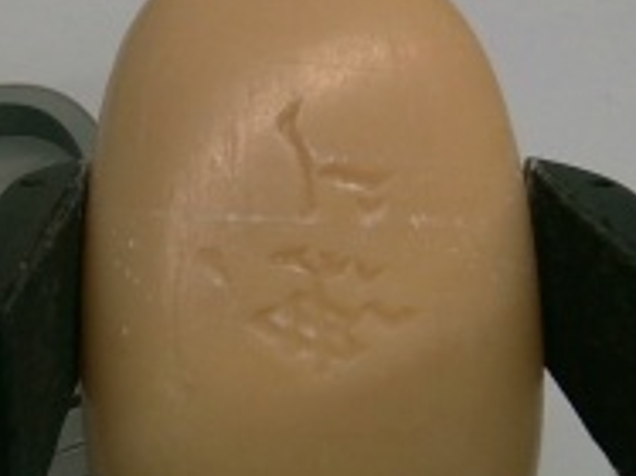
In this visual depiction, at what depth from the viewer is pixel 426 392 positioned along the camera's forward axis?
0.260 feet

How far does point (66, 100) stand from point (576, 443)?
0.529 feet

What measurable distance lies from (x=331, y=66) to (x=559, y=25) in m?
0.243

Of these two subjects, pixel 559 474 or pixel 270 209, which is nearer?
pixel 270 209

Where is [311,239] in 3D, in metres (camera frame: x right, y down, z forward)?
(-0.001, 0.000, 0.080)

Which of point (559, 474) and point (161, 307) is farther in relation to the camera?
point (559, 474)

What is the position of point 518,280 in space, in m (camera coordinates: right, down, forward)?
(0.022, 0.005, 0.088)

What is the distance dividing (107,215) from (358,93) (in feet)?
0.105

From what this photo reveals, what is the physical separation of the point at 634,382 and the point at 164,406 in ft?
0.155

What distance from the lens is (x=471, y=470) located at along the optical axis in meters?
0.080

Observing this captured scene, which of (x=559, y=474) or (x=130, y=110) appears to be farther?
(x=559, y=474)

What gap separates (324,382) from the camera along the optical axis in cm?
7.7

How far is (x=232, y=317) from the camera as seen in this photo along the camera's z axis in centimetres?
7.7

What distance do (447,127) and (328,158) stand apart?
0.050 feet

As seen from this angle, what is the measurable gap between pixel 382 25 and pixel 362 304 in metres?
0.034

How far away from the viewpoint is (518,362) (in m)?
0.086

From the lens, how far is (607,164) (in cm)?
26.7

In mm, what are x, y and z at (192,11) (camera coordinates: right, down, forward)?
(-16, -28, 88)

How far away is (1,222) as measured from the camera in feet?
0.253

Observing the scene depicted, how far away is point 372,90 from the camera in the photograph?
85 mm

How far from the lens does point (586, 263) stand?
0.085 meters
